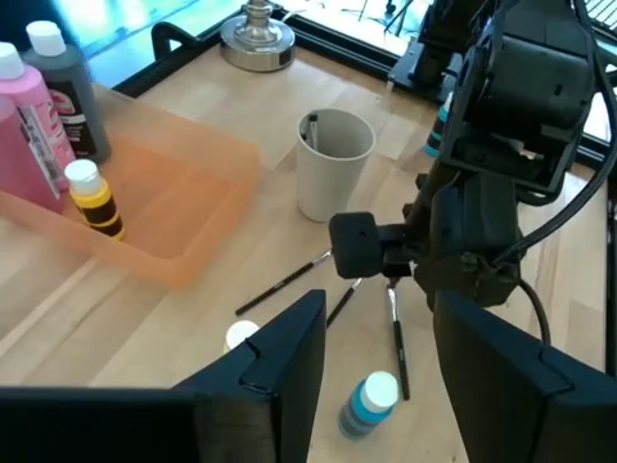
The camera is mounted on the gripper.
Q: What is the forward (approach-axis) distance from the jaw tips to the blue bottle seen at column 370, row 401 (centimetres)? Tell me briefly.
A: 15.1 centimetres in the pointing direction.
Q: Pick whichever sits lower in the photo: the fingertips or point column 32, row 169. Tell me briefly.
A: In the photo, the fingertips appear lower than point column 32, row 169.
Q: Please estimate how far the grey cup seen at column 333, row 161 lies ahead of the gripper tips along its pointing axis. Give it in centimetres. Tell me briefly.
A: Approximately 32.8 centimetres.
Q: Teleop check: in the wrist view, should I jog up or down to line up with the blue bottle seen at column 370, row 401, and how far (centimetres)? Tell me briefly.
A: Should be 16.6 centimetres down.
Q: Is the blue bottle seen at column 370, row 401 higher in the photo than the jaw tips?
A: No.
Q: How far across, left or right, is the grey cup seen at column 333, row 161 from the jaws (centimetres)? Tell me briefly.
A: Maybe 1.9 centimetres left.
